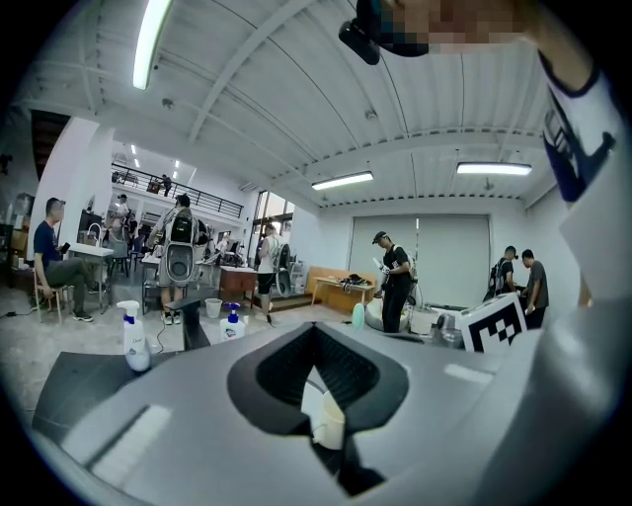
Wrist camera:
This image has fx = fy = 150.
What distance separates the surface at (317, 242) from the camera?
4.53 m
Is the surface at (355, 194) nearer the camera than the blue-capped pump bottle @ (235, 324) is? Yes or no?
no
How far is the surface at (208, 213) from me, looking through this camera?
5.57 m
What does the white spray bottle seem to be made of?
Plastic
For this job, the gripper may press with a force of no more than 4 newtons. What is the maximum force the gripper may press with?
The gripper may press with at most 4 newtons.
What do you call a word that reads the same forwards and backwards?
A palindrome
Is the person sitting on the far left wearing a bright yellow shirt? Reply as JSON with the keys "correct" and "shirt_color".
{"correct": false, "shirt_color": "dark blue"}
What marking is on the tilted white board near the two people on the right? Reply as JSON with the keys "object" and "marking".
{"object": "tilted white board", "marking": "black and white blocky square pattern, like a fiducial marker"}
